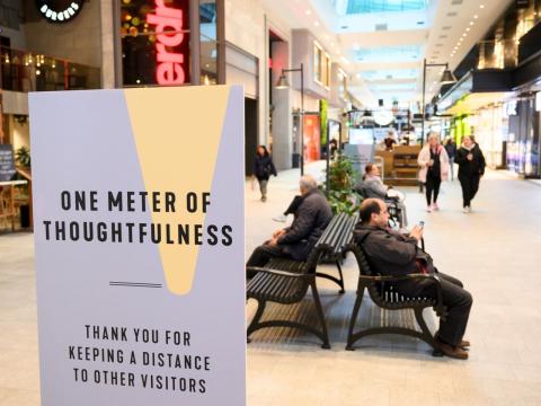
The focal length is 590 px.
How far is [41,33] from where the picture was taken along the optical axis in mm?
18095

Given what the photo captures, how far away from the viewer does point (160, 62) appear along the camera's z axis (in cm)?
1616

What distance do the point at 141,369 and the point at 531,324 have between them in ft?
15.0

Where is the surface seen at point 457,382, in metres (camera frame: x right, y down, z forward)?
(1.28, 1.24, 4.18)

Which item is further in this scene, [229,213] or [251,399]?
[251,399]

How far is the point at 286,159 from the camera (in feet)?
97.3

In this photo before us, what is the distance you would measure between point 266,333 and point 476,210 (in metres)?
9.51

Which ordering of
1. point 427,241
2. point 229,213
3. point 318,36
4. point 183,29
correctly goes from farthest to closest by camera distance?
1. point 318,36
2. point 183,29
3. point 427,241
4. point 229,213

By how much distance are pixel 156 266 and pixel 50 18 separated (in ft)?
59.6

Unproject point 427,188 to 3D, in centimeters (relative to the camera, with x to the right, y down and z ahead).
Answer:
(351, -32, 1354)

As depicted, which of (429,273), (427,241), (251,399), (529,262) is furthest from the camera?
(427,241)

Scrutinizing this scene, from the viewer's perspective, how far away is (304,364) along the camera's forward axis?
447 cm

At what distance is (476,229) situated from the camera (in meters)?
10.8

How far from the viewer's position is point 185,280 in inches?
67.5

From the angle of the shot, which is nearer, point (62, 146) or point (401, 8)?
point (62, 146)

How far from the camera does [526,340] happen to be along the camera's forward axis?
16.5ft

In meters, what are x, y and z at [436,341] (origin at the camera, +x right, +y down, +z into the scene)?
(1.31, 1.09, 4.77)

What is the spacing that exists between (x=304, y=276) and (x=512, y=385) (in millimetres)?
1637

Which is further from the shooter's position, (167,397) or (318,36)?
(318,36)

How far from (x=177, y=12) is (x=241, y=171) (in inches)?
613

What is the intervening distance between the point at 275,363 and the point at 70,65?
563 inches

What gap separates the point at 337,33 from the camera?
1196 inches

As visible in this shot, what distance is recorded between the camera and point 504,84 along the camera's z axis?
21.3 m
